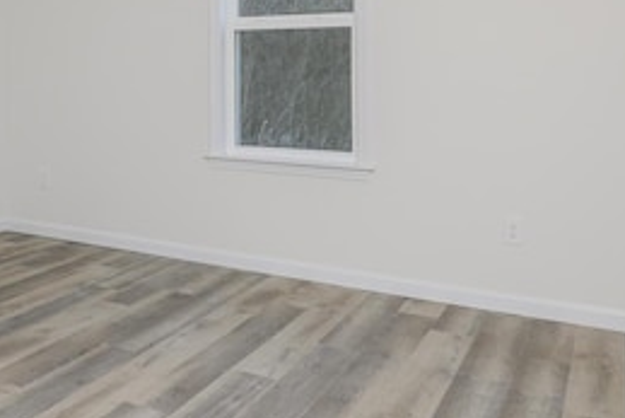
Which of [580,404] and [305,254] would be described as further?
[305,254]

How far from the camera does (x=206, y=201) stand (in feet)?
14.9

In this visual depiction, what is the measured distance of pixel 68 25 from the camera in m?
4.74

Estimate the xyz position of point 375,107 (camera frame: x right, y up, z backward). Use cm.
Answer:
(30, 53, -408)

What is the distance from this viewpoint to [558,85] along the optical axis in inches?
148

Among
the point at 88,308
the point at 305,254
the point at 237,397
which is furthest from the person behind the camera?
the point at 305,254

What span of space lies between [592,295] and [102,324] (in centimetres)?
220

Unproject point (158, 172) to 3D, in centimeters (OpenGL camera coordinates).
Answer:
(-95, 22, -465)

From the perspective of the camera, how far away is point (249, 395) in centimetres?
286

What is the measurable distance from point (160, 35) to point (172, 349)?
209cm

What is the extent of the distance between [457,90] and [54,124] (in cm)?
258

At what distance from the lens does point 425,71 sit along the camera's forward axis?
3967 mm

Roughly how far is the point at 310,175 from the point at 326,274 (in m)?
0.54

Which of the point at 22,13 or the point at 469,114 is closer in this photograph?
the point at 469,114

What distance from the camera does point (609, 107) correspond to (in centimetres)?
370

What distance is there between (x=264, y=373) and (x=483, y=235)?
1442 millimetres

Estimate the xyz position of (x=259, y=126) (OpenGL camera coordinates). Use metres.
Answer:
(-0.32, 0.48, -4.48)

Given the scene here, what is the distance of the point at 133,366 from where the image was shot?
303 cm

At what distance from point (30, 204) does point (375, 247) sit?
241cm

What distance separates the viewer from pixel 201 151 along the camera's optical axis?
451cm

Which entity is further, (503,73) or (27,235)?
(27,235)

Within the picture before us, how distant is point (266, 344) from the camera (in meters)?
3.37

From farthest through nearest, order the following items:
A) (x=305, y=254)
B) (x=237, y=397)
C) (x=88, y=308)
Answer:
(x=305, y=254)
(x=88, y=308)
(x=237, y=397)
